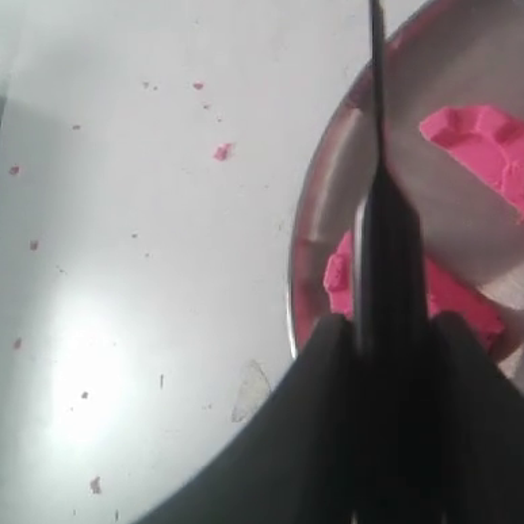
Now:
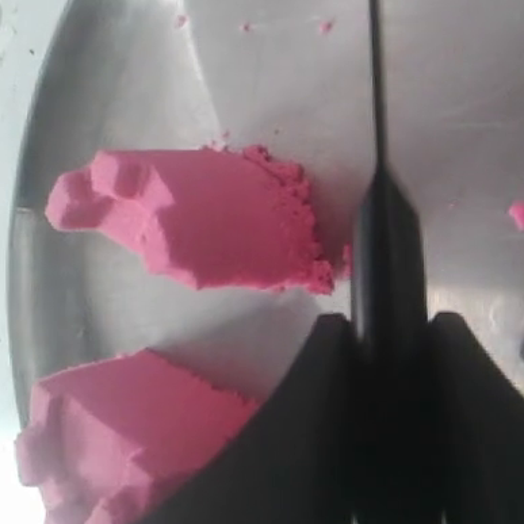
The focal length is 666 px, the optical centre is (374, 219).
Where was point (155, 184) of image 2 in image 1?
[523, 142]
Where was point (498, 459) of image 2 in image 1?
on the gripper
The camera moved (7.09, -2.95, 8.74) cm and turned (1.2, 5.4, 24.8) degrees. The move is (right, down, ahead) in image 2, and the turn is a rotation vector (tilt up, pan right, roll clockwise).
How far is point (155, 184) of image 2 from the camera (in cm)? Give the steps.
Match in image 1: (523, 142)
Lens distortion: small
Corrected for the turn = (523, 142) rotated by (-1.2, -5.4, -24.8) degrees = (418, 115)
Disparity in x = 418 − 155 = 263 px
Pixels from centre = 418 − 374 = 44 px
Depth = (focal length × move right − pixels from centre × move ahead) / disparity = (666 × 7.09 − 44 × 8.74) / 263 = (4721.94 − 384.56) / 263 = 4337.38 / 263 = 16.5 cm
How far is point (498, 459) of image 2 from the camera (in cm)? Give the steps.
Match in image 1: it moves with the camera, so can't triangulate
Depth ≈ 7.6 cm
